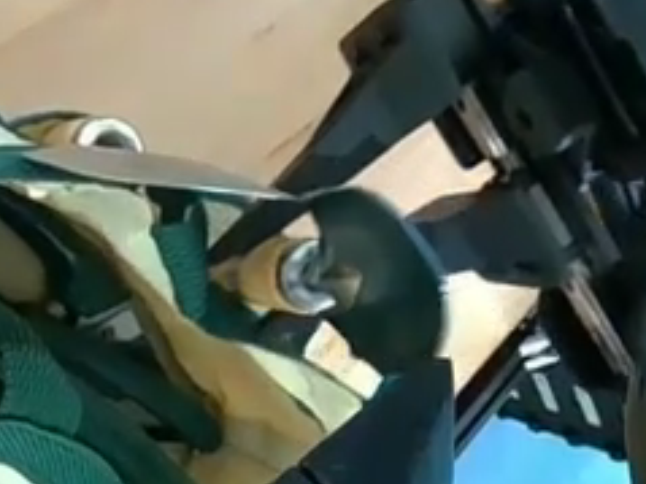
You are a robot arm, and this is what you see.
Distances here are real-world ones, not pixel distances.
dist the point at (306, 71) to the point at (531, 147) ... 0.20 m.
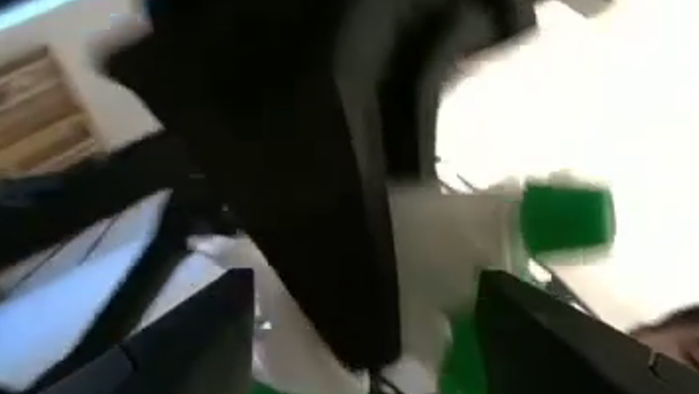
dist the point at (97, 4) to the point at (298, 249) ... 3.30 m.
